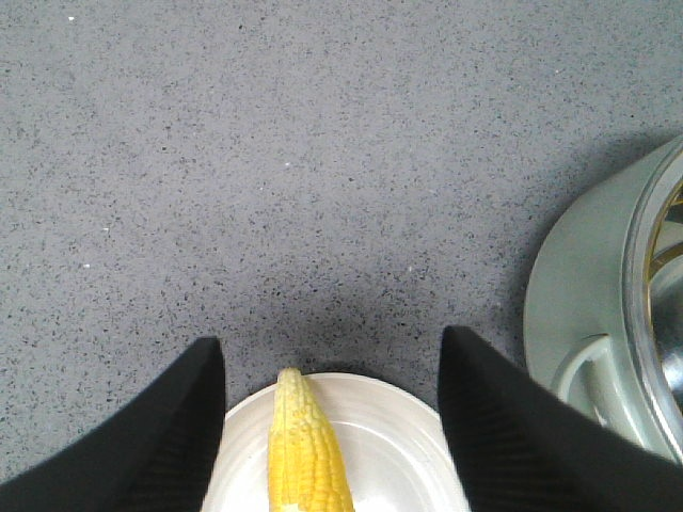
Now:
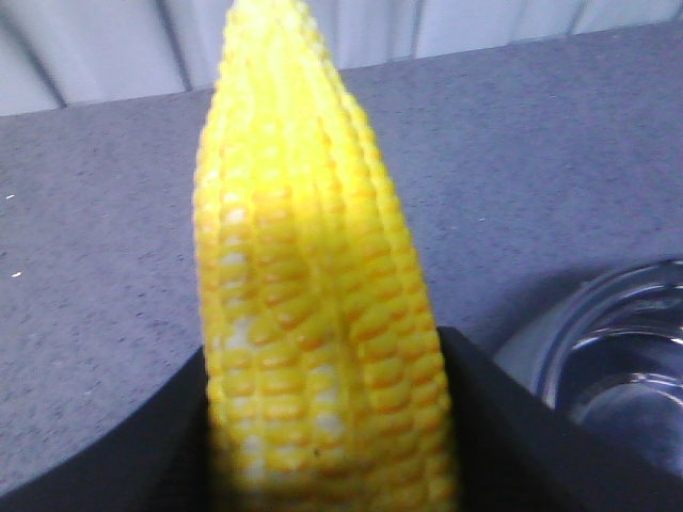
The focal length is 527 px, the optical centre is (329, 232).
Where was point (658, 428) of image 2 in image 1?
out of view
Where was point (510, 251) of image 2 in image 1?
[584, 108]
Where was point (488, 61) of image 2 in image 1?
out of view
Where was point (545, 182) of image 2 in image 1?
[630, 37]
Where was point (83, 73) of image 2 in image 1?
out of view
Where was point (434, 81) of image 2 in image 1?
out of view
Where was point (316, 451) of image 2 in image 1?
out of view
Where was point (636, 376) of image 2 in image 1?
out of view
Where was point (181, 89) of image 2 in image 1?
out of view
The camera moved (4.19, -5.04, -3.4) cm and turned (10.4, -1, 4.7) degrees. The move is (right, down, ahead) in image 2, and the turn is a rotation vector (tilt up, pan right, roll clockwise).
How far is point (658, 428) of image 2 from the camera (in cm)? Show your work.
In image 1: out of view, so can't triangulate
Depth ≈ 35.8 cm
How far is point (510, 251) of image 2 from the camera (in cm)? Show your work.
In image 1: (584, 108)
Lens distortion: small
Without the rotation = (584, 108) rotated by (-10.4, 1, -4.7) degrees = (581, 185)
Disparity in x = 581 − 510 = 71 px
Pixels from centre = 581 − 329 = 252 px
Depth = (focal length × move right − pixels from centre × move ahead) / disparity = (527 × 4.19 − 252 × (-3.4)) / 71 = (2208.13 − (-856.8)) / 71 = 3064.93 / 71 = 43.2 cm
